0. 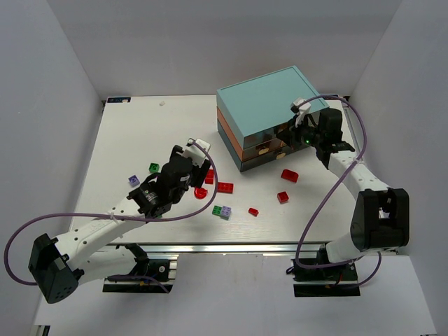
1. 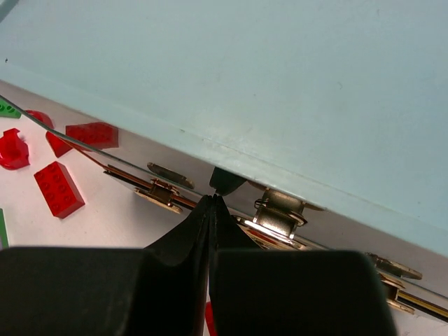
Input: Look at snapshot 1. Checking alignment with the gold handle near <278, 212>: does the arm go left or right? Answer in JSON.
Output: {"answer": "right"}
